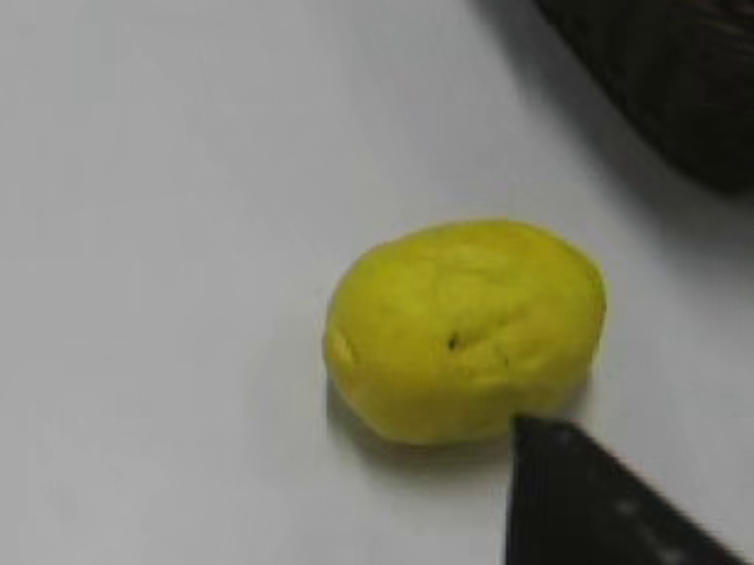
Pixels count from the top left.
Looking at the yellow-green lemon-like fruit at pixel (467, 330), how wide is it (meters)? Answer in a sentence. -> The yellow-green lemon-like fruit at pixel (467, 330) is roughly 0.076 m across.
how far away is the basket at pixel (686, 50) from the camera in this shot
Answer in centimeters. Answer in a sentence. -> From the lens, the basket at pixel (686, 50) is about 36.3 cm away.
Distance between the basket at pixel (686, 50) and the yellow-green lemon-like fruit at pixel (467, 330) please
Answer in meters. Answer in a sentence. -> The distance separating the basket at pixel (686, 50) and the yellow-green lemon-like fruit at pixel (467, 330) is roughly 0.115 m.
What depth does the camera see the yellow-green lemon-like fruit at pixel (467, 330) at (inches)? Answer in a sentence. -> The z-distance from the camera to the yellow-green lemon-like fruit at pixel (467, 330) is 12.8 in.
